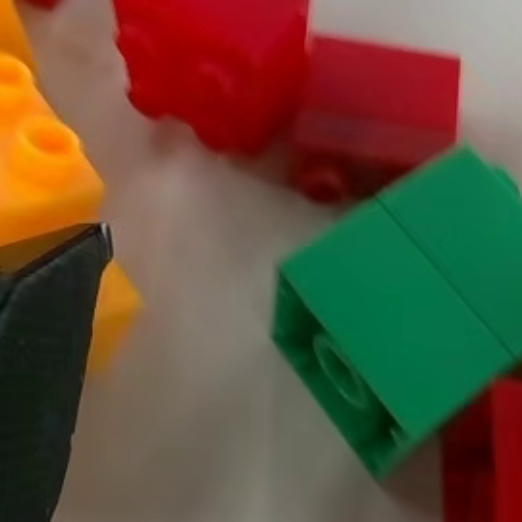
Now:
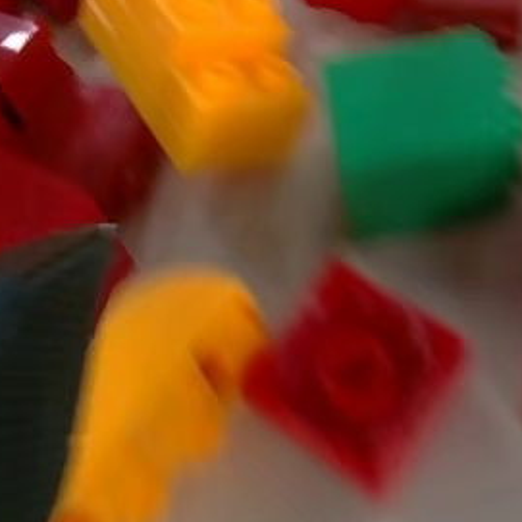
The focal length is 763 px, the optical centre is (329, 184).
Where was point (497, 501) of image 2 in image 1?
out of view
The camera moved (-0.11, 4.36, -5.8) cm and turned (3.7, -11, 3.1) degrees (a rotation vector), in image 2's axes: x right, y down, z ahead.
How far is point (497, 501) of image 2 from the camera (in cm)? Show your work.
Same point in image 1: out of view, so can't triangulate
Depth: about 13.7 cm
